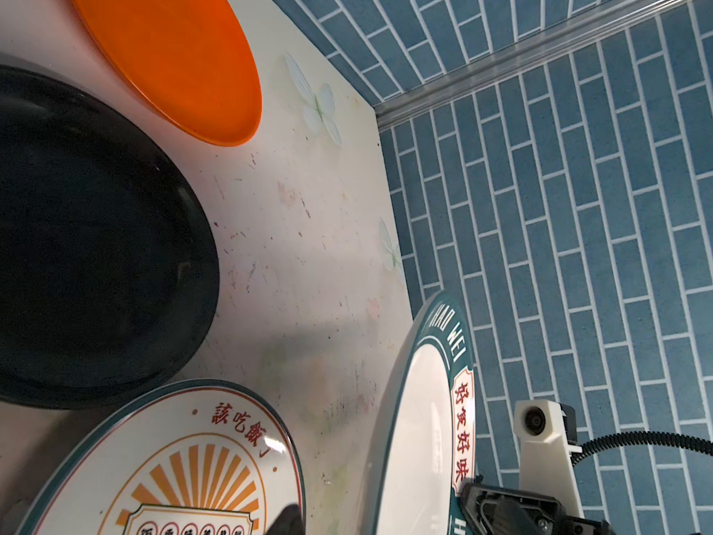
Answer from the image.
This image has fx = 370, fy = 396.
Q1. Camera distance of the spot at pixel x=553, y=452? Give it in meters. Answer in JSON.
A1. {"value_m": 0.248}

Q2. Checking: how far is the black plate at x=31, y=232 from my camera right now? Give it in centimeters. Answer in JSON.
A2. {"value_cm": 19.0}

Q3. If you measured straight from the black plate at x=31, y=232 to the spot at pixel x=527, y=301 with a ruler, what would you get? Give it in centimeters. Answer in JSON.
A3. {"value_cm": 63.4}

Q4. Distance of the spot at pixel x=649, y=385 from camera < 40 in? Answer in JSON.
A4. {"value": true}

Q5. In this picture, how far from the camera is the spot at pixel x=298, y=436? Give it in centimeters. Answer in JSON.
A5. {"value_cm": 31.9}

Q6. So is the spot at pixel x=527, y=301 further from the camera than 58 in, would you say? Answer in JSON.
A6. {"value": false}

